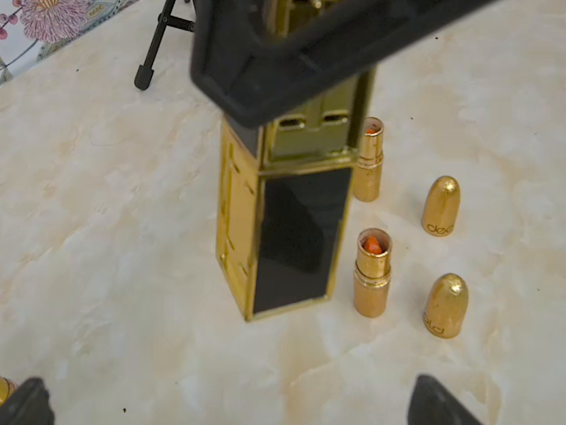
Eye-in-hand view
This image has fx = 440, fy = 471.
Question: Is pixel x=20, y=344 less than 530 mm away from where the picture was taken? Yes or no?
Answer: Yes

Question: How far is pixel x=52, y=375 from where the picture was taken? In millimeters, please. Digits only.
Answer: 264

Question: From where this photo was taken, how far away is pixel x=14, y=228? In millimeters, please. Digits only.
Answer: 331

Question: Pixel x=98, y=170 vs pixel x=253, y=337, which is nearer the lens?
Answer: pixel x=253, y=337

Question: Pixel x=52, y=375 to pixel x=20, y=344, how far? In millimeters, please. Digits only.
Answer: 34

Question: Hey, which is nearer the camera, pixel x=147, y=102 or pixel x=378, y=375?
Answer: pixel x=378, y=375

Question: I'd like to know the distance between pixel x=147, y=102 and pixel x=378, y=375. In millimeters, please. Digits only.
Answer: 296

